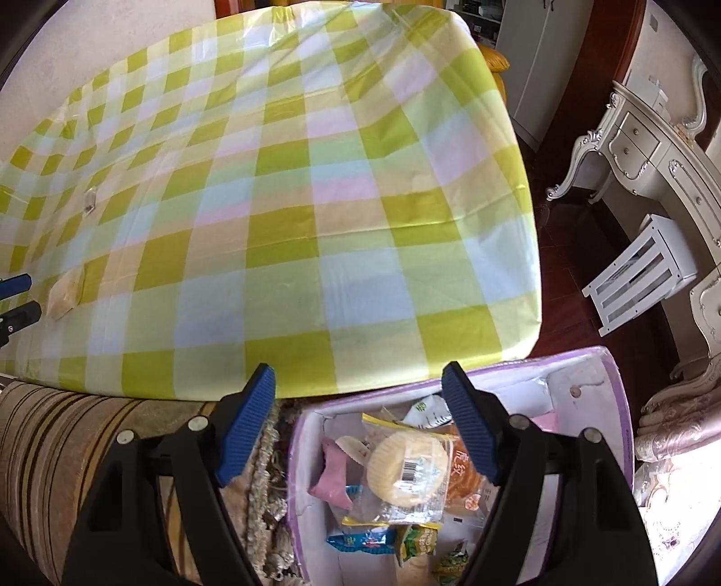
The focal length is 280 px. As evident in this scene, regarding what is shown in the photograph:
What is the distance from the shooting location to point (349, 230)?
0.689 feet

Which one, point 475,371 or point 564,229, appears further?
point 564,229

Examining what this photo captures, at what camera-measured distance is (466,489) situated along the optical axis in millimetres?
201

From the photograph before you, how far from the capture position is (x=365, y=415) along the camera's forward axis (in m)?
0.220

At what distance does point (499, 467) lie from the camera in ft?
0.198

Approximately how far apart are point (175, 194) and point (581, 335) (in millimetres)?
1242

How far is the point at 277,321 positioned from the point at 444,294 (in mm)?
114

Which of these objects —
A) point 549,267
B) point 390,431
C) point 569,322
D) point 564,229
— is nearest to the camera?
point 390,431

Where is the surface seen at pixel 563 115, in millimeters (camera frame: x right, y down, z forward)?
(1056, -942, 906)

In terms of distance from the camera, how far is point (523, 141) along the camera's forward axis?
1440 mm

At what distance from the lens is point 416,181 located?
0.231m

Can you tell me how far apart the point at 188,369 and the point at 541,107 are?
200.7 centimetres

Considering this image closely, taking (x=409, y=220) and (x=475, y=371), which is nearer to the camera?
(x=475, y=371)

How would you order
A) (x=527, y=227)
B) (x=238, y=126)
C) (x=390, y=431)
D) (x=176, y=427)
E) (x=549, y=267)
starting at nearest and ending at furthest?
(x=176, y=427) < (x=527, y=227) < (x=390, y=431) < (x=238, y=126) < (x=549, y=267)

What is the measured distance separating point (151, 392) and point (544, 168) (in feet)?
5.862

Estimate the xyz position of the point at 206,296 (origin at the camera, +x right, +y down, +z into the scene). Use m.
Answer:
(-0.112, 0.000, 0.181)

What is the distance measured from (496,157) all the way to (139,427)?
0.319 m

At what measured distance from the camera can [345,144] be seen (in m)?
0.261

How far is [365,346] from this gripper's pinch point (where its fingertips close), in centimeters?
4.1

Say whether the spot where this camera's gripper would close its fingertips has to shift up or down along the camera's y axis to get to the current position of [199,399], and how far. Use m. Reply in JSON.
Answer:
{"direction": "down", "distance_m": 0.031}

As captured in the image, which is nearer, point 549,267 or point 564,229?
point 549,267

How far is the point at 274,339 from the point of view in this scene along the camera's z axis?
16.9cm

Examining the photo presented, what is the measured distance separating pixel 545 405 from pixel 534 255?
221 millimetres

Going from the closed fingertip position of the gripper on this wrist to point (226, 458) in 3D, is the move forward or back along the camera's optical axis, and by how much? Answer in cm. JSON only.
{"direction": "back", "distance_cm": 6.5}

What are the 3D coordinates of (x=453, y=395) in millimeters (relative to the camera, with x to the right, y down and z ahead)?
(37, 39, 100)

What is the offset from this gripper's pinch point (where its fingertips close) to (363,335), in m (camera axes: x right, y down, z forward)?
(0.002, -0.012, 0.043)

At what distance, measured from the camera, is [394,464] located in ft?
0.611
